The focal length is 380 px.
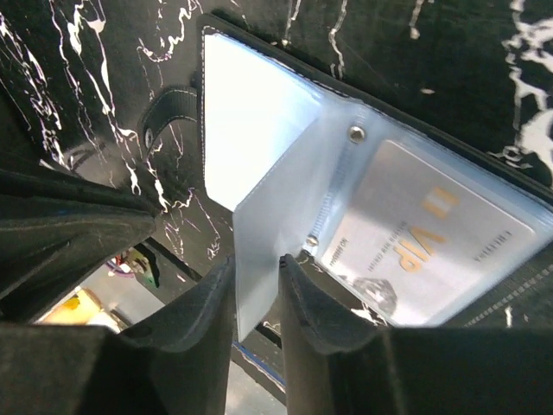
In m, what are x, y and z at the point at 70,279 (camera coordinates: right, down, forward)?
(-0.093, 0.032, 0.163)

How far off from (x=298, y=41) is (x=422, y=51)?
0.145ft

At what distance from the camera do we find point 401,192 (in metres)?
0.138

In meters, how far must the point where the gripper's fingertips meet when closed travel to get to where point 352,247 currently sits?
0.048

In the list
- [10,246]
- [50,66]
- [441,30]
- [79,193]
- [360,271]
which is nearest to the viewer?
[441,30]

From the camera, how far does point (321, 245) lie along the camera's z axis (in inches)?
7.26

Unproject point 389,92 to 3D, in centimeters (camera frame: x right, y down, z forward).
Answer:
(3.7, -3.8, 12.6)

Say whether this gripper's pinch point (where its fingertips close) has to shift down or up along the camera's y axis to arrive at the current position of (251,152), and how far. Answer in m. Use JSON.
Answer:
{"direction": "up", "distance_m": 0.046}

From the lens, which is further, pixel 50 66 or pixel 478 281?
pixel 50 66

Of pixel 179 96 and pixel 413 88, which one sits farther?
pixel 179 96

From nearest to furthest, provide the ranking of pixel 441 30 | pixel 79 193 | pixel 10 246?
pixel 441 30
pixel 10 246
pixel 79 193

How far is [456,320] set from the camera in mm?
168

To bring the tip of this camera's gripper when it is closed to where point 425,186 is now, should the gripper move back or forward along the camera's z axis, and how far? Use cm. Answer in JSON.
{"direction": "back", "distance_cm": 1.8}

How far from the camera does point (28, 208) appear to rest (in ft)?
0.427

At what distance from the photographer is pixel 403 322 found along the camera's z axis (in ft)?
0.584

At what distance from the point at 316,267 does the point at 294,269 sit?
0.089 meters

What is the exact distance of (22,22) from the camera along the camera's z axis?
26.0 cm

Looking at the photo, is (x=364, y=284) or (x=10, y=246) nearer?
(x=10, y=246)

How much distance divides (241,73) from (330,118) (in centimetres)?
4.1

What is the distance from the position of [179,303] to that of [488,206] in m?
0.098

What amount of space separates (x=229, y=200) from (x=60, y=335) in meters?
0.172

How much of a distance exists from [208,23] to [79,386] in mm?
150

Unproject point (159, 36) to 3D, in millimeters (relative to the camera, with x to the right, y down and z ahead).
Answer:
(-57, -83, 179)

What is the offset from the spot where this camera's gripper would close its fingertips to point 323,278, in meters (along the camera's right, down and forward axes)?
(0.035, 0.020, 0.066)

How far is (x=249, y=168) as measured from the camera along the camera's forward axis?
182mm

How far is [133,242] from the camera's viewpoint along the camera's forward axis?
0.580 ft

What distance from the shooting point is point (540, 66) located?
98mm
